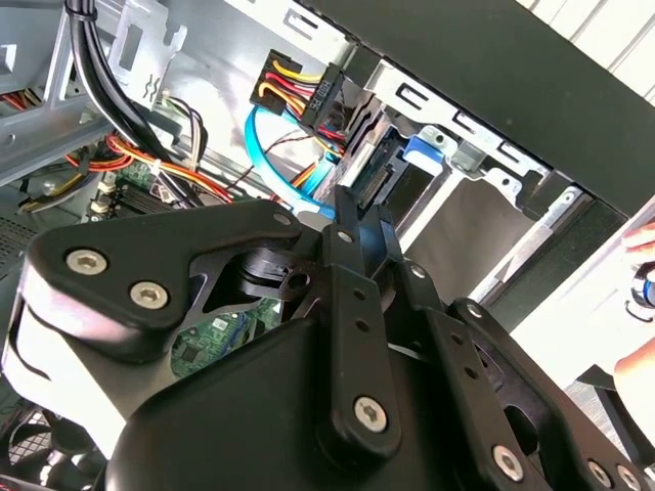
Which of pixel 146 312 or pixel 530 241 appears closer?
pixel 146 312

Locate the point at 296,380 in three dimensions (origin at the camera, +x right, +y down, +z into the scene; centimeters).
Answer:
(-0.6, 2.5, 7.4)

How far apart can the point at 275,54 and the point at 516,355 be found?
0.480 ft

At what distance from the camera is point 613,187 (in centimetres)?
15.7

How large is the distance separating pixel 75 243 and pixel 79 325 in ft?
0.05

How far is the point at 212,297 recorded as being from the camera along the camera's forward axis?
0.11 m

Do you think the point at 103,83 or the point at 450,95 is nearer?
the point at 450,95

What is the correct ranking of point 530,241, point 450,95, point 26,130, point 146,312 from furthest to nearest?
point 26,130 > point 530,241 > point 450,95 > point 146,312

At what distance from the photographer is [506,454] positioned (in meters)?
0.07

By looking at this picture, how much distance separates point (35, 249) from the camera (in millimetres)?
68

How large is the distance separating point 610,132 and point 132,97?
0.26 metres

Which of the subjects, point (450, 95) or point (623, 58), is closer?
point (450, 95)

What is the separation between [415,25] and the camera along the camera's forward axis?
0.13 m

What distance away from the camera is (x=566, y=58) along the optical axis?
13.6 centimetres

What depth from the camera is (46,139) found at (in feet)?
0.74

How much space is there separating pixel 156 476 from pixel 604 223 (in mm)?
181

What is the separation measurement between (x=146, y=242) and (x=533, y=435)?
9.7 centimetres

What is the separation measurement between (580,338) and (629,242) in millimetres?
115

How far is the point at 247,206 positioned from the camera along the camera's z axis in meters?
0.11

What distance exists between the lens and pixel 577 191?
0.17 m

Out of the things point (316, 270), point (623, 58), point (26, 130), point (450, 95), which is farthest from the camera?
point (623, 58)

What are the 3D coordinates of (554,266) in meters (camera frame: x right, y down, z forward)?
(0.099, 0.010, 0.175)

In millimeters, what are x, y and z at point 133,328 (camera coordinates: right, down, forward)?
(-31, 14, 66)
